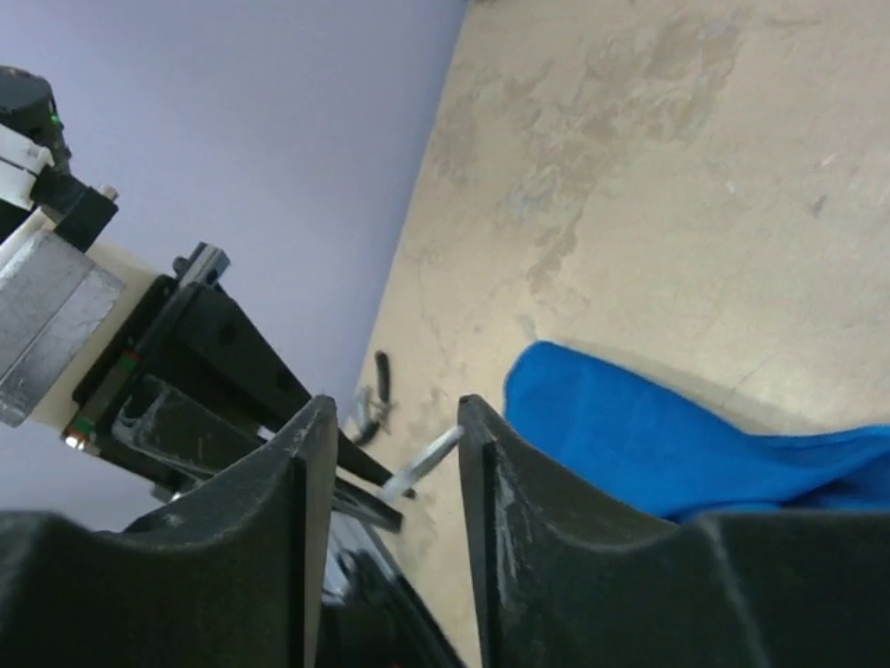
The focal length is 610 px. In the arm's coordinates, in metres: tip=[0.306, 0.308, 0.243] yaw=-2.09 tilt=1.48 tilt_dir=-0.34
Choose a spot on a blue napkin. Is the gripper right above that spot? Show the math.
Blue napkin: at (640, 439)
Going straight down, the gripper lands at: (870, 496)
Error right in the image ≈ -0.088 m
Error up in the image ≈ 0.047 m
Image right, in the arm's axes = (cos(yaw), sin(yaw)) = (cos(-2.09), sin(-2.09)) = (-0.496, -0.868)
Image up, in the arm's axes = (-sin(yaw), cos(yaw)) = (0.868, -0.496)
Move = error right × image right + error up × image up = -0.088 × (-0.496, -0.868) + 0.047 × (0.868, -0.496) = (0.084, 0.053) m
New position = tip + move = (0.306, 0.308) + (0.084, 0.053) = (0.390, 0.361) m
Length of the move = √(0.084² + 0.053²) = 0.099 m
Lined up (within 0.02 m)? 0.099 ≥ 0.02, so no
